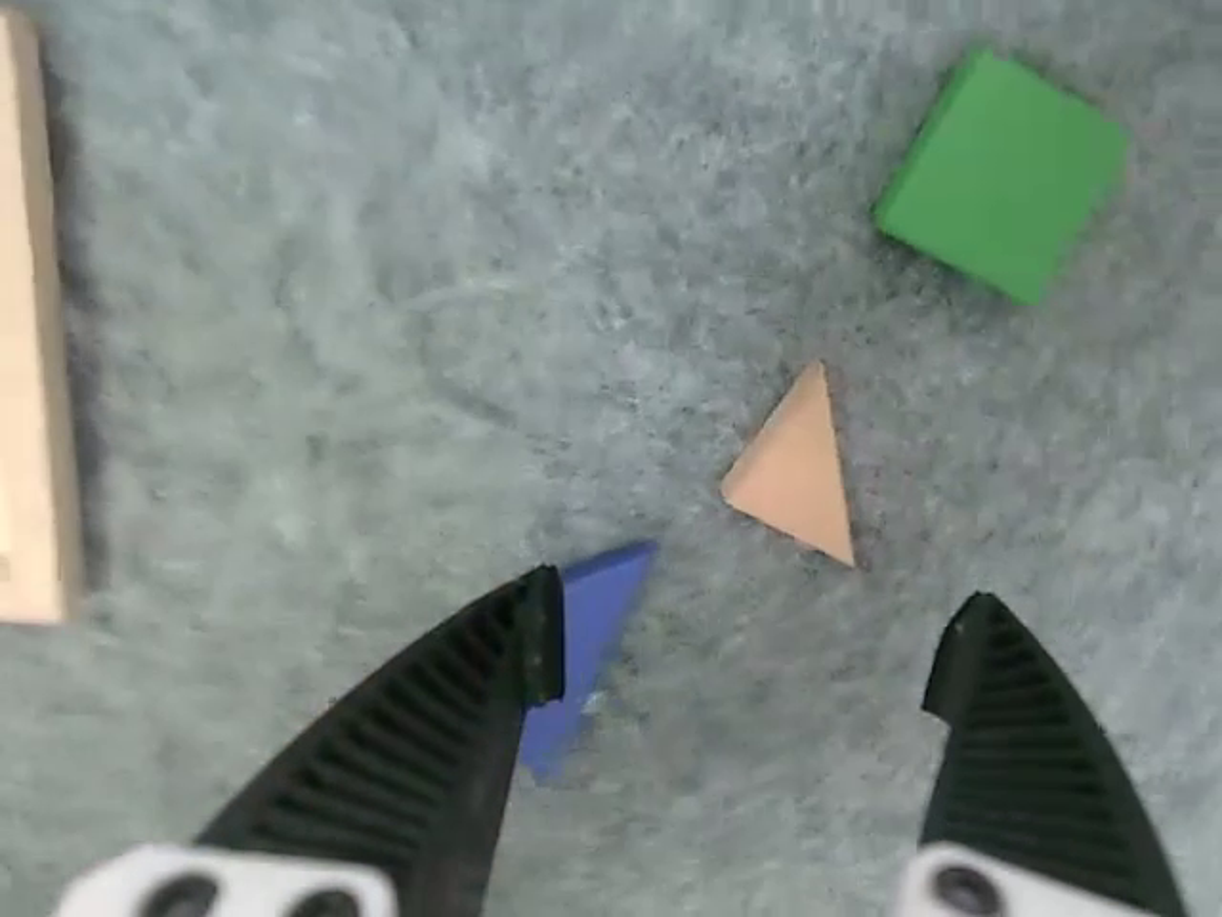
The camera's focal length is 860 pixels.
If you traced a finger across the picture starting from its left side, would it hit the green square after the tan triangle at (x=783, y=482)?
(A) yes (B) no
(A) yes
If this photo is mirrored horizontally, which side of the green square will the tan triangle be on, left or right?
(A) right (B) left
(A) right
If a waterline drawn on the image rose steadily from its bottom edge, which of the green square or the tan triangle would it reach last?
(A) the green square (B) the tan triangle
(A) the green square
